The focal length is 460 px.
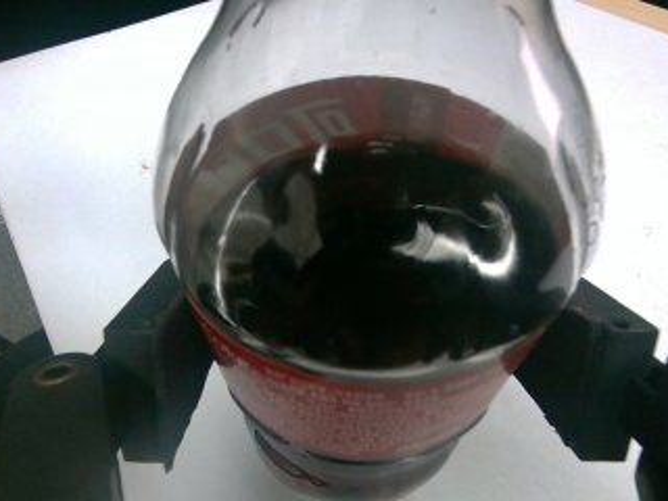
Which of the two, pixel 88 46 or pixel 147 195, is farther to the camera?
pixel 88 46

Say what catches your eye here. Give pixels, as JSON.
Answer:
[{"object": "cola bottle", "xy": [376, 259]}]

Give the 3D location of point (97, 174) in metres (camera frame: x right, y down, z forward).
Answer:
(-0.145, -0.047, 0.272)

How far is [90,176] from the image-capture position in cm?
27.1

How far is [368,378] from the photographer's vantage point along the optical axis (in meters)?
0.063

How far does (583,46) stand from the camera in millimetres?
363

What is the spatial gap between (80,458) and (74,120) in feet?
1.036

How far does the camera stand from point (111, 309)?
0.213 m

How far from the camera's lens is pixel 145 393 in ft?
0.239

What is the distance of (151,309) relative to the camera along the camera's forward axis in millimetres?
78

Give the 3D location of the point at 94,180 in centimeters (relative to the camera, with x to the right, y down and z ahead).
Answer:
(-14.5, -4.2, 26.8)

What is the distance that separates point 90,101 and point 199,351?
0.995 feet

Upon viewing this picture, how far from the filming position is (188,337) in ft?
0.277

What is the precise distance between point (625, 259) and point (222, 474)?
0.696 feet

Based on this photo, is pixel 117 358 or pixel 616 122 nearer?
pixel 117 358

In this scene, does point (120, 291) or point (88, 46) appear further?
point (88, 46)

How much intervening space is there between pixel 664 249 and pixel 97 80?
384 millimetres

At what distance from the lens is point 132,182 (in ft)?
0.880
